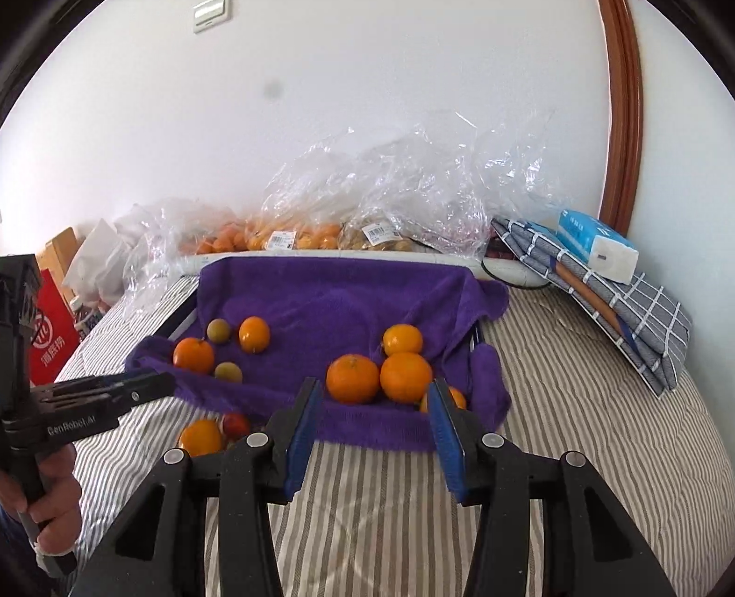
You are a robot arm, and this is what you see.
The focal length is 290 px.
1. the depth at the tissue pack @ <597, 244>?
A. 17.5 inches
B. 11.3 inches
B
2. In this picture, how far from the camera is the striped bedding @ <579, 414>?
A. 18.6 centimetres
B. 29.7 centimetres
A
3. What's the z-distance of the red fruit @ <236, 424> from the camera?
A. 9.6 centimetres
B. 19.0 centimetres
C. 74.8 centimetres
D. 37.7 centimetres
B
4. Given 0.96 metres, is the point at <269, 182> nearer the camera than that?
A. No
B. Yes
B
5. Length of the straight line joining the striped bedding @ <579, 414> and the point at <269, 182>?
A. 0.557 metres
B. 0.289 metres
A
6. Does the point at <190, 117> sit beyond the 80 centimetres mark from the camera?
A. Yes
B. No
B
